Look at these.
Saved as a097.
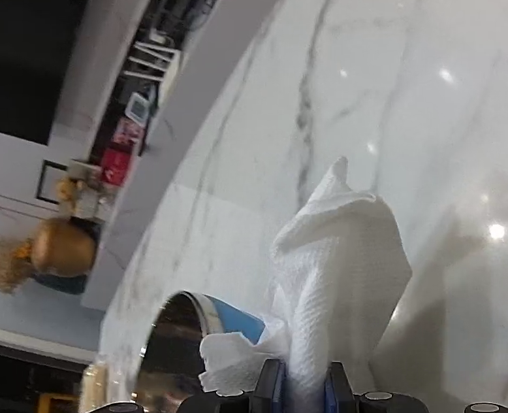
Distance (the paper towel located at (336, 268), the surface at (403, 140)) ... 13 centimeters.
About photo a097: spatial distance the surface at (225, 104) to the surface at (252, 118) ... 11 centimeters.
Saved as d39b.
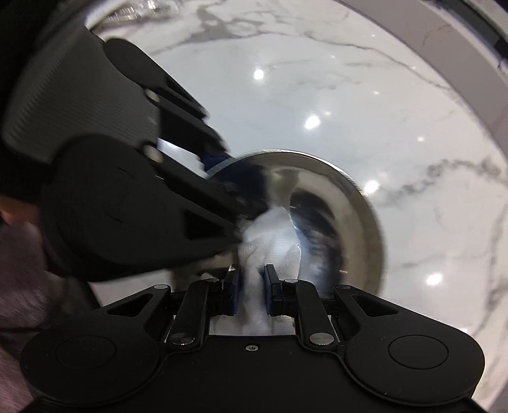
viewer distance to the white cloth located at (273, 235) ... 15 centimeters.
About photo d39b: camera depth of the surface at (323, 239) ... 15 centimeters.
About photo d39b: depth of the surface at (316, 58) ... 28 centimeters.
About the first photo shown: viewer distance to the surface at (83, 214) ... 226 centimeters.
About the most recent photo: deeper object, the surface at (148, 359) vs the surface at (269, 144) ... The surface at (269, 144).
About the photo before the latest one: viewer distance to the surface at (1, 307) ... 244 centimeters.
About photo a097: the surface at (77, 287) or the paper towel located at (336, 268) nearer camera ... The paper towel located at (336, 268).
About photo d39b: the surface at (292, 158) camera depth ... 14 centimeters.
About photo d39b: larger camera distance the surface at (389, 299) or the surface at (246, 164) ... The surface at (389, 299).
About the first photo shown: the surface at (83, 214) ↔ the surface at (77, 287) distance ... 52 centimeters.
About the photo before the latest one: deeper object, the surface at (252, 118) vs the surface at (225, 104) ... The surface at (225, 104).
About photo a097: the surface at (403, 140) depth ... 24 centimeters.
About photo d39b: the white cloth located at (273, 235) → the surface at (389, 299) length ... 15 centimeters.
